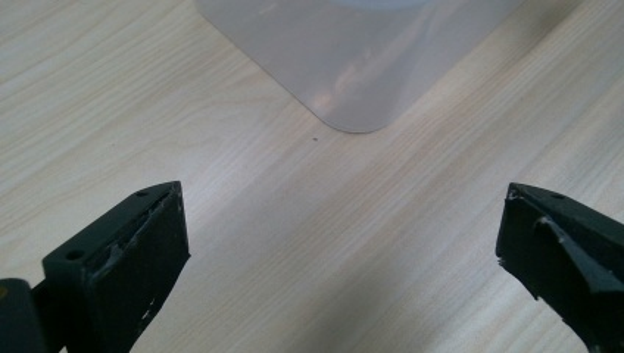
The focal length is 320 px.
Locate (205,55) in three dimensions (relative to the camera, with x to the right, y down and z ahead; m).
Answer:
(-0.070, -0.080, 0.210)

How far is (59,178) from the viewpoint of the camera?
182 millimetres

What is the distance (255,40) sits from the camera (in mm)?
211

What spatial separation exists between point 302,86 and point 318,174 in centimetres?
5.9

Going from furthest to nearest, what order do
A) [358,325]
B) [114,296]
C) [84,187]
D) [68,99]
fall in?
[68,99], [84,187], [358,325], [114,296]

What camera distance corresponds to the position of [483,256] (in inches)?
6.19

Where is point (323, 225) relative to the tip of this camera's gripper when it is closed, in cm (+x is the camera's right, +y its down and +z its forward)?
(-0.4, 1.8, 5.3)

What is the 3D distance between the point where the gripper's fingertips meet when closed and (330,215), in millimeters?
56

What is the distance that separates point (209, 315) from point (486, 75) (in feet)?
0.678

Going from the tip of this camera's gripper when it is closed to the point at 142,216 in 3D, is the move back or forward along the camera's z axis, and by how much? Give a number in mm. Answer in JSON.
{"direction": "back", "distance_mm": 41}

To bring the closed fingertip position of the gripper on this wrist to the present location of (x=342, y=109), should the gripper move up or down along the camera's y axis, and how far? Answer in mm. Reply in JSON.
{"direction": "up", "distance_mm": 47}

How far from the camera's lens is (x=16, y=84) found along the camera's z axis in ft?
0.680

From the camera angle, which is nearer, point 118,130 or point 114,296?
point 114,296

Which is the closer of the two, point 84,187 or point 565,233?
point 565,233

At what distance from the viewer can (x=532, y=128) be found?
0.591ft

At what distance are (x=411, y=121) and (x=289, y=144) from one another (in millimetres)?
72

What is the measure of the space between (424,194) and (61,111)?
0.225 metres

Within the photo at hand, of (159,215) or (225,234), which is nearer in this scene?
(159,215)

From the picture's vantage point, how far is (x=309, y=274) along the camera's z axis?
15.8 cm

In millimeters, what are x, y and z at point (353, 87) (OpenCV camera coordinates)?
(25, -54, 194)

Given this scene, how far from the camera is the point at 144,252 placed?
7.1 centimetres

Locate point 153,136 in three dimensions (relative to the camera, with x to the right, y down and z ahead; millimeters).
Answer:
(-94, -24, 189)

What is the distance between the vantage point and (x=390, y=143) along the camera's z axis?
181 millimetres

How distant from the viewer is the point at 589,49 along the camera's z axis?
198mm

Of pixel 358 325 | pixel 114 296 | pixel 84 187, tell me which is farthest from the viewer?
pixel 84 187

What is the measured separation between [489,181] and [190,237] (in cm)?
16.2

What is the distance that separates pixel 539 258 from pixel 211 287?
13.8 centimetres
